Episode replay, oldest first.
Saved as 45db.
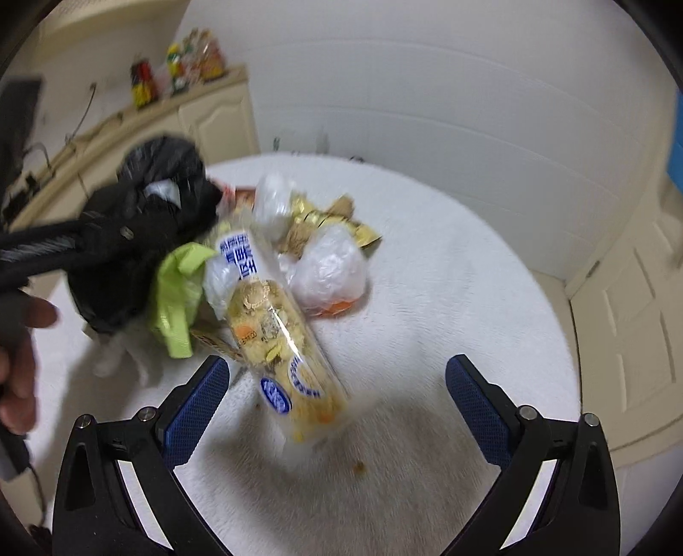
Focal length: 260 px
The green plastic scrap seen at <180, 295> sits 0.126 m from the camera.
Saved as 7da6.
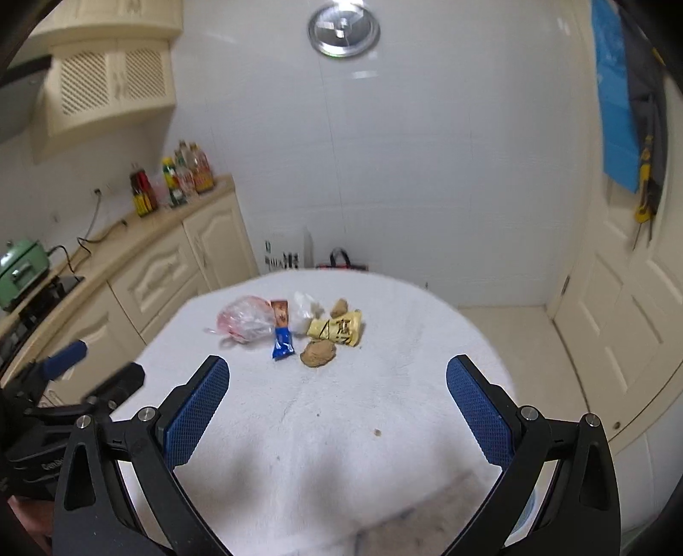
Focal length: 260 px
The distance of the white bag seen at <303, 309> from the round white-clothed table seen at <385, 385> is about 0.152 m.
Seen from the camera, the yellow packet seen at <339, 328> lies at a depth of 0.338 m.
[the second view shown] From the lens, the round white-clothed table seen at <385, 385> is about 0.279 m away.
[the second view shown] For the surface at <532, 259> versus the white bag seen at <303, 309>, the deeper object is the surface at <532, 259>.
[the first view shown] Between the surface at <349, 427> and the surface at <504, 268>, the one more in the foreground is the surface at <349, 427>.
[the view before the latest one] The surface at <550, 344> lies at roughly 0.143 m from the camera.
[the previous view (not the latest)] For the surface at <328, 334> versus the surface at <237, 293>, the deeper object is the surface at <328, 334>.
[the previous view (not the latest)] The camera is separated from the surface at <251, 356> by 0.115 m.
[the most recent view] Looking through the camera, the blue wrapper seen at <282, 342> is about 0.343 m away.
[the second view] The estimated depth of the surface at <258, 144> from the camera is 1.029 m.
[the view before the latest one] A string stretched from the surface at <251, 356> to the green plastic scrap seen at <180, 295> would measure 0.054 m.
